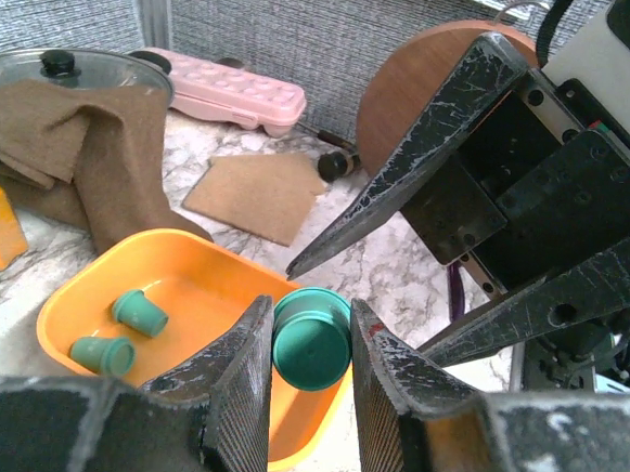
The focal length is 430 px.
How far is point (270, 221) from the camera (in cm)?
53.7
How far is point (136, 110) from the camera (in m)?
0.495
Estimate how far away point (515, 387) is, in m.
0.430
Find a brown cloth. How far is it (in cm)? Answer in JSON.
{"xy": [262, 195], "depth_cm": 56.1}
